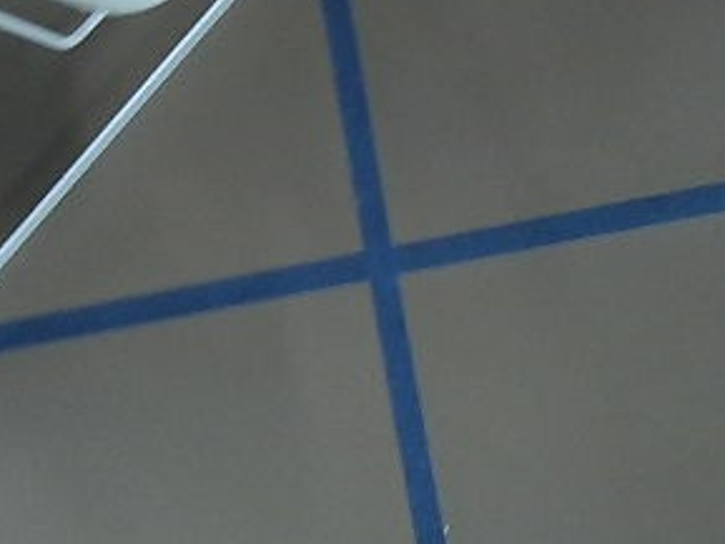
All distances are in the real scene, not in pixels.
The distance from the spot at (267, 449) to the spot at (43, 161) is 0.13 m.
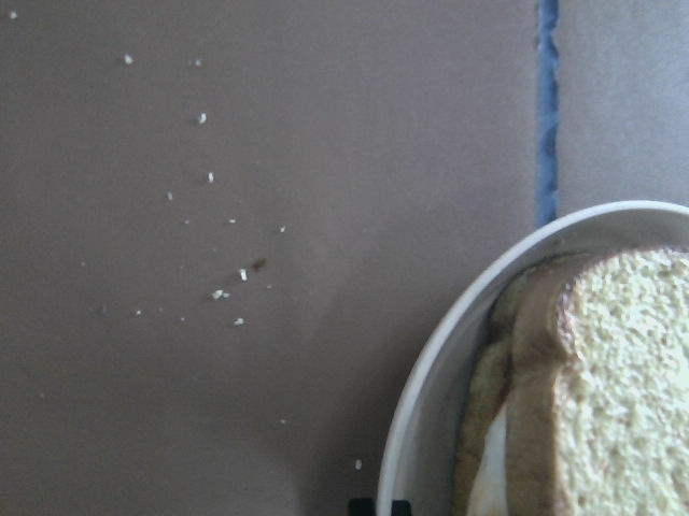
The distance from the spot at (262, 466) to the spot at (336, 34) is 0.15 m.
